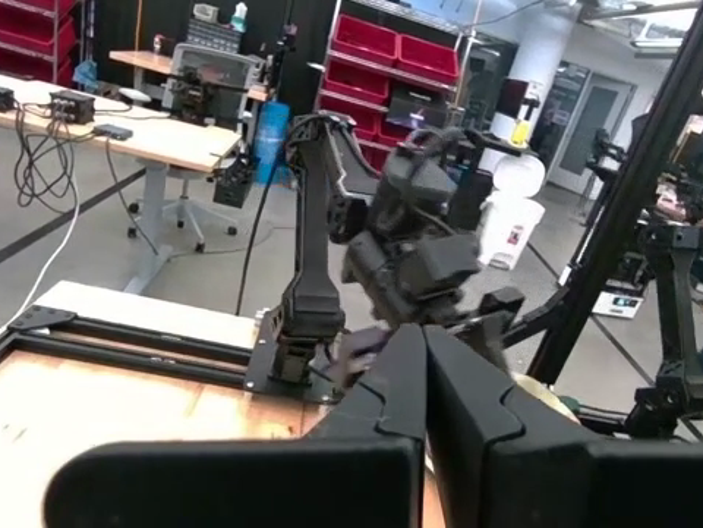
1. Is distance camera to pixel (54, 248) smaller than 4.3 m?
yep
2. camera to pixel (41, 204) distance pls
Tell me briefly.
Depth: 2.873 m.
3. I need to know: is pixel (652, 110) over 0.38 m from the camera?
yep
4. Depth estimate for pixel (374, 254), please. Tell me briefly.
The camera is 0.430 m from pixel (374, 254).
5. whats closer to the camera pixel (258, 231) or pixel (78, 383)
Tell me briefly.
Pixel (78, 383), it seems.
6. Give the depth of pixel (97, 439) relative to the camera. Tell me briefly.
Pixel (97, 439) sits about 0.551 m away.
